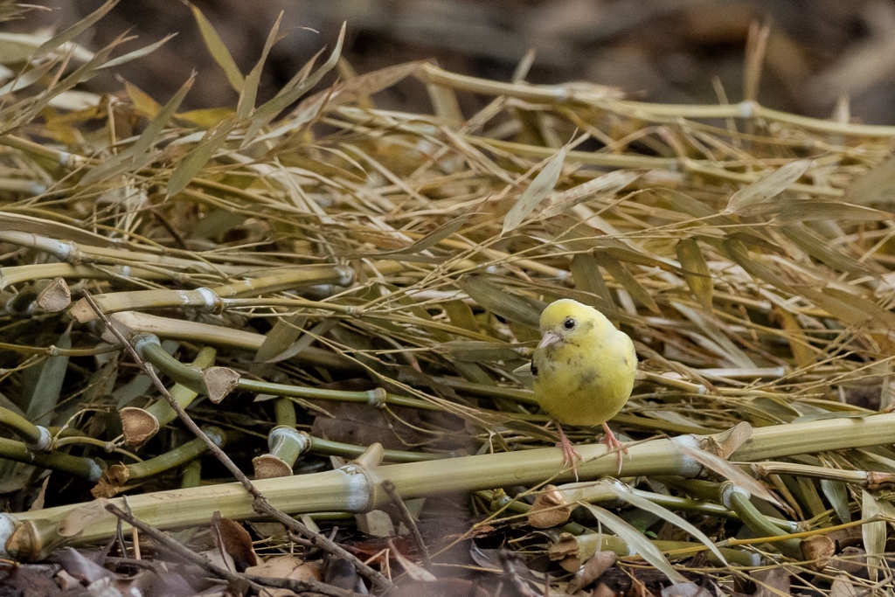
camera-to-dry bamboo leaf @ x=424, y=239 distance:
0.605 metres
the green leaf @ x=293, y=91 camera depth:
0.655 metres
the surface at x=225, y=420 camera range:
0.639 metres
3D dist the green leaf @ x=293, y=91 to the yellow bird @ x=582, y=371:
0.220 metres
